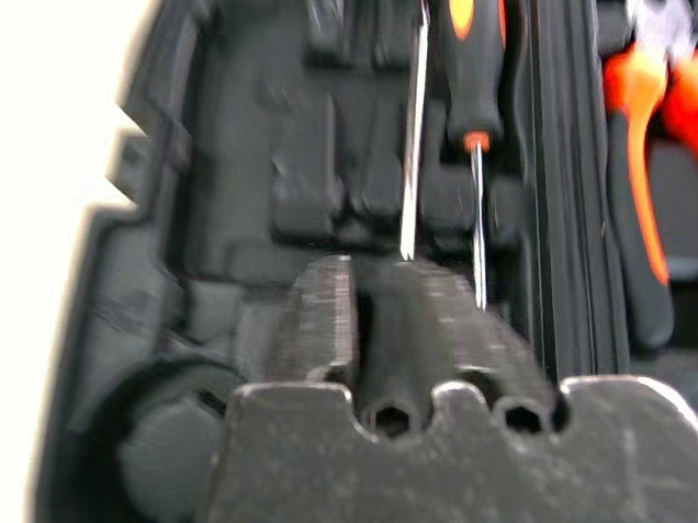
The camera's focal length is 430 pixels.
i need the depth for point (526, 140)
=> 12.9 centimeters
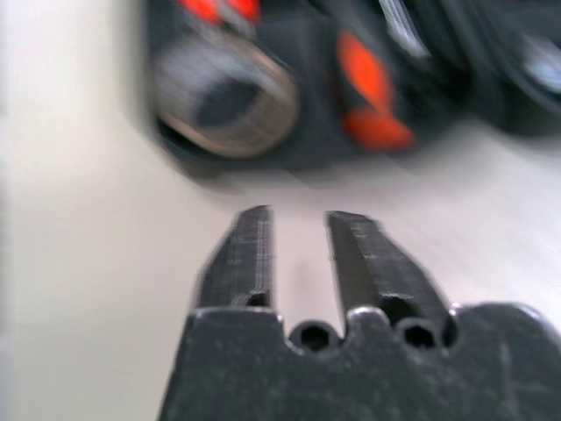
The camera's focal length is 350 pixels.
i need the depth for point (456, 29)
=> 13.1 centimeters
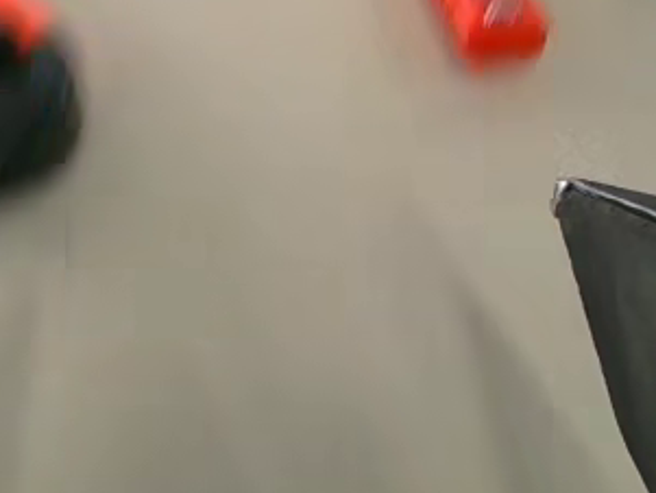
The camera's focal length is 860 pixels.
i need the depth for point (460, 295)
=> 13.8 centimeters
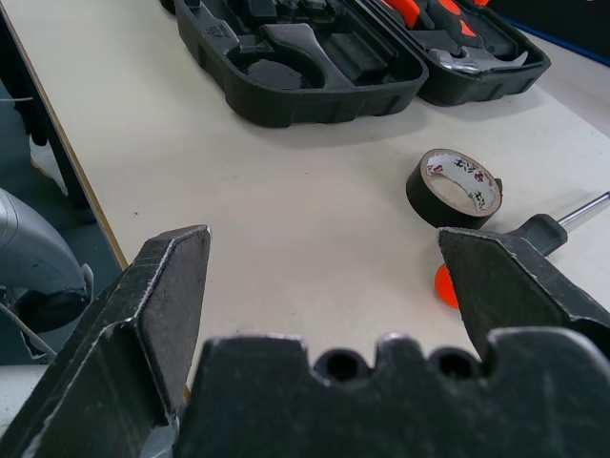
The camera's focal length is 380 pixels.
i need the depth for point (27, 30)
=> 22.4 centimeters
